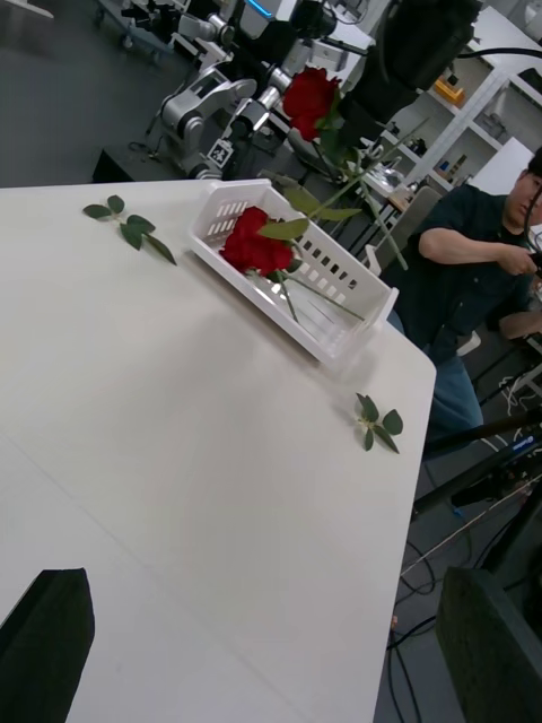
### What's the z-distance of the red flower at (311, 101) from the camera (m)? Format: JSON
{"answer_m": 0.586}

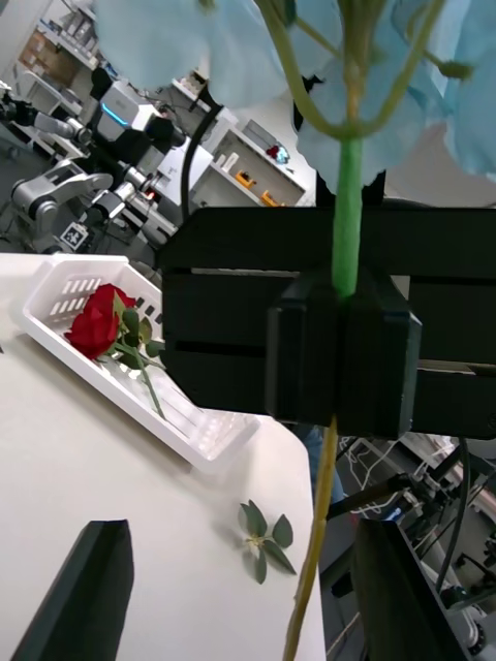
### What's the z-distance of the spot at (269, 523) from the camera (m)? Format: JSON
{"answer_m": 0.588}

